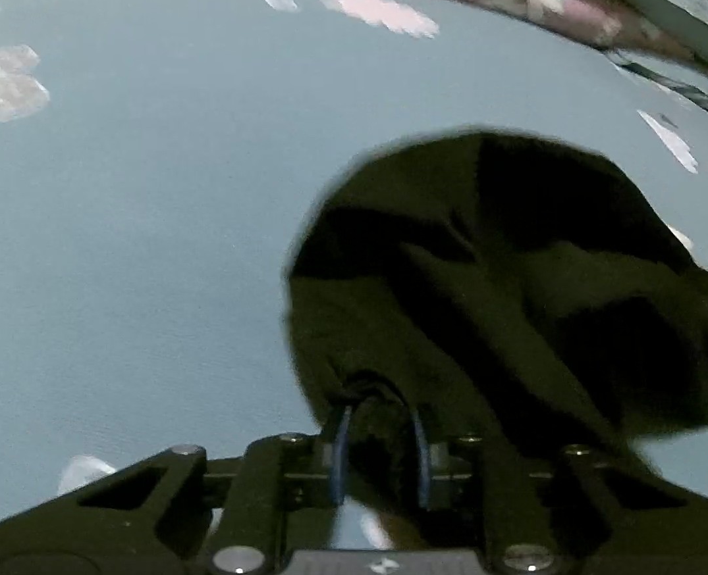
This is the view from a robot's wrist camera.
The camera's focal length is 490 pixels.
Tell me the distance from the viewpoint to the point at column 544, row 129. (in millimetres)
405 millimetres

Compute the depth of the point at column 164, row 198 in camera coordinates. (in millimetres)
237 millimetres

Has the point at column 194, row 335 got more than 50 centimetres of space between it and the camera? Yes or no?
No

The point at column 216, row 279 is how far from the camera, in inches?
8.3 inches

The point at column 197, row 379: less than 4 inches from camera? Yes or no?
No

